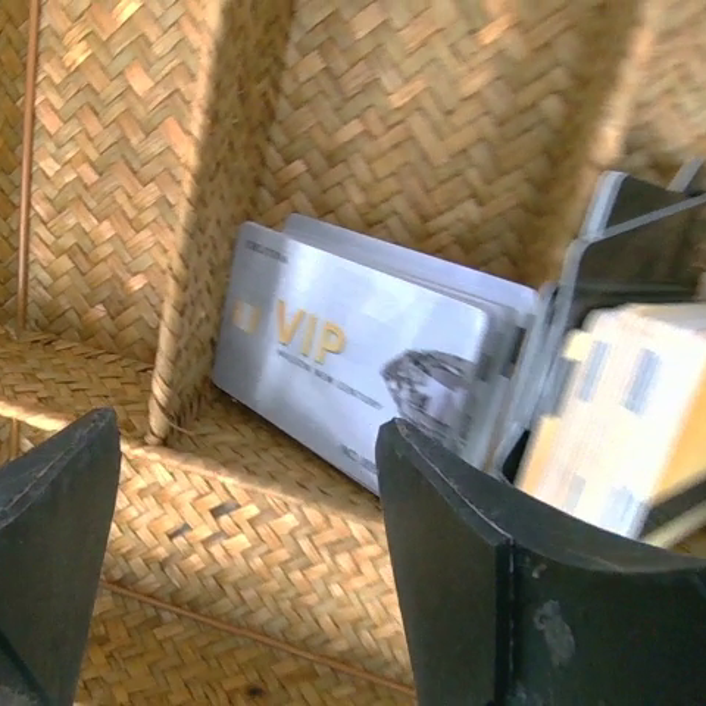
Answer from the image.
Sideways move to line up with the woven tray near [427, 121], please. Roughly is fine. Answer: 5 centimetres right to line up with the woven tray near [427, 121].
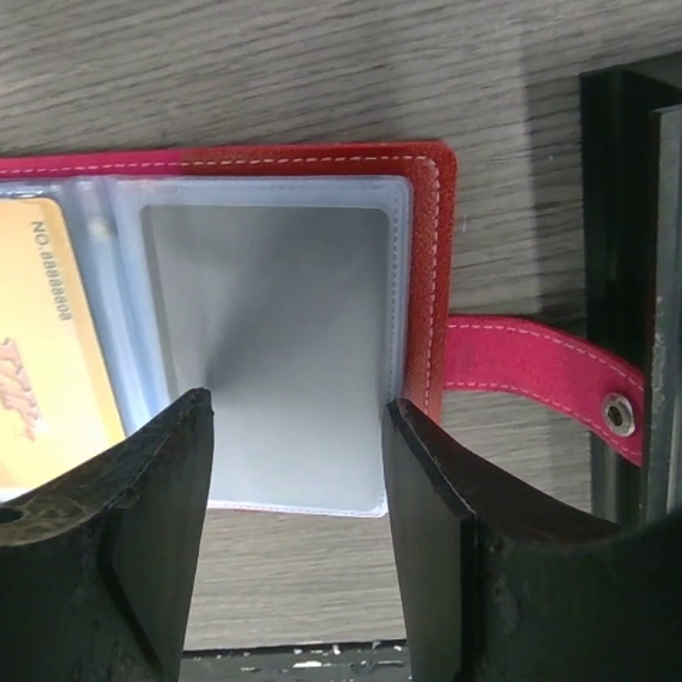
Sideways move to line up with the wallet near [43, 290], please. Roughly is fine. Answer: 6 centimetres left to line up with the wallet near [43, 290].
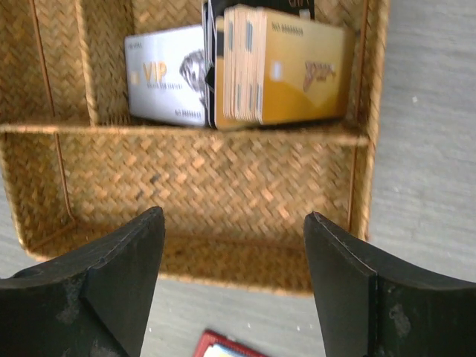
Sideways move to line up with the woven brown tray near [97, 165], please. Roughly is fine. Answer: 12 centimetres left to line up with the woven brown tray near [97, 165].
